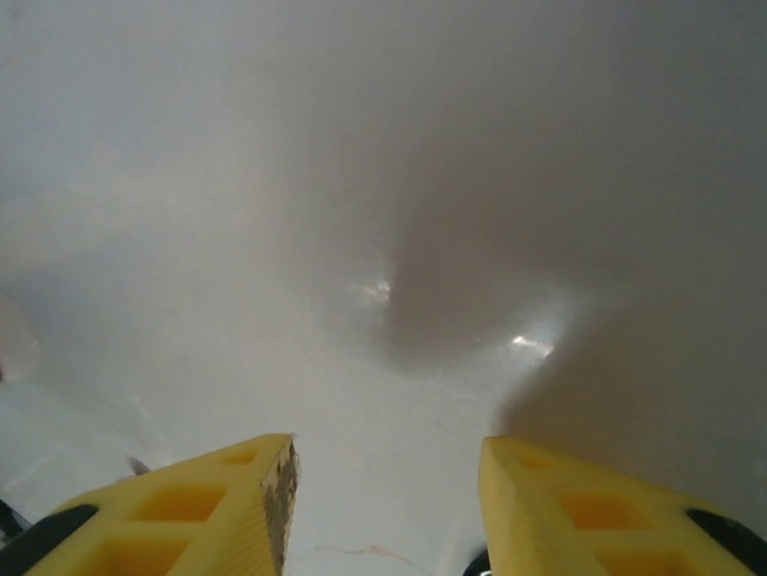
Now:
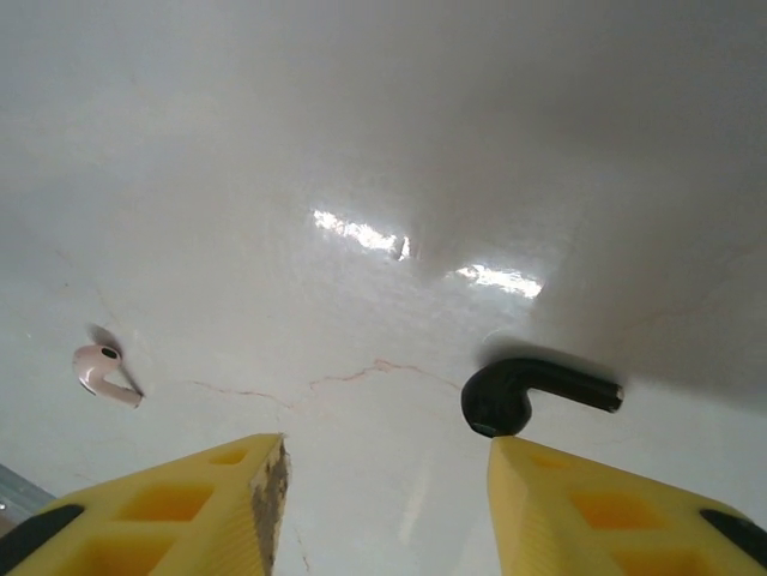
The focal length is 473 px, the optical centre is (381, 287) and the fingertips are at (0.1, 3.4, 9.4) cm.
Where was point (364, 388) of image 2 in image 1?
[365, 564]
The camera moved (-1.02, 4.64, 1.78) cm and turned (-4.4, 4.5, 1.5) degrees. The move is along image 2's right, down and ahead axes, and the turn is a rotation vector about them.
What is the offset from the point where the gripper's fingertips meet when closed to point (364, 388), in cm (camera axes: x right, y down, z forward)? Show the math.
Match in image 1: (365, 564)
Lens distortion: small
Corrected for the turn = (365, 564) rotated by (4.4, -4.5, -1.5) degrees = (336, 519)
Shift in y = 519 - 388 = 131 px
Pixels from centre = 519 - 287 = 232 px
Depth = (focal length * move down - pixels from centre * move ahead) / shift = (473 * 4.64 - 232 * 1.78) / 131 = (2194.72 - 412.96) / 131 = 1781.76 / 131 = 13.6 cm
Right of the camera = (x - centre x) * depth / focal length = (364 - 381) * 13.6 / 473 = -0.5 cm
Down from the camera = (y - centre y) * depth / focal length = (388 - 287) * 13.6 / 473 = 2.9 cm
Offset = (right, down, depth) - fingertips = (-0.5, 2.9, 13.6) - (0.1, 3.4, 9.4) = (-0.6, -0.5, 4.2) cm
If I closed now, would that point be between the fingertips? no
